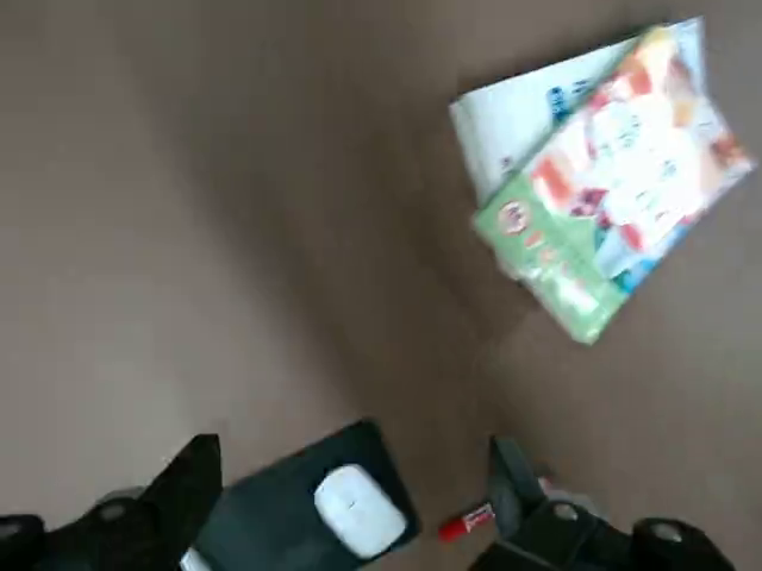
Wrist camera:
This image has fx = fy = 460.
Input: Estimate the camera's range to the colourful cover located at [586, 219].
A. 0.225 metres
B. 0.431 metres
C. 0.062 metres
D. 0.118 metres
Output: B
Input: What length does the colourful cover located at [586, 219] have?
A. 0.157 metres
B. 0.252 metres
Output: B
